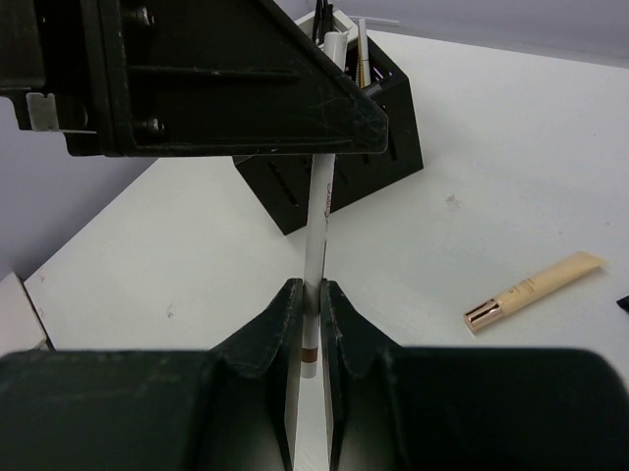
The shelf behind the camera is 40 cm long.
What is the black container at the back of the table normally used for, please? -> Holding pencils or similar slim items
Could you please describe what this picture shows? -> A black gripper holds a thin white pencil-like stick above a white table, with a black holder containing slim items behind it and a beige tube lying to the right.
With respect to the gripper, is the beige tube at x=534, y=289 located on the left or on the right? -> right
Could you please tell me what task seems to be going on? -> Moving a white pencil-like stick
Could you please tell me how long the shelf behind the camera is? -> The shelf behind the camera is 40 cm long.
